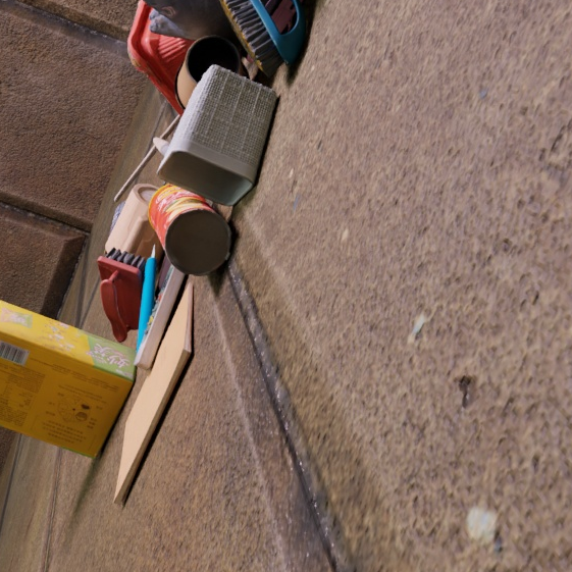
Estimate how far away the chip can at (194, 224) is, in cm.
102.5
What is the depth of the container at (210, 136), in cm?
97.3
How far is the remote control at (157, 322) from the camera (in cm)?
113.4
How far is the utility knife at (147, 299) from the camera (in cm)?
120.6
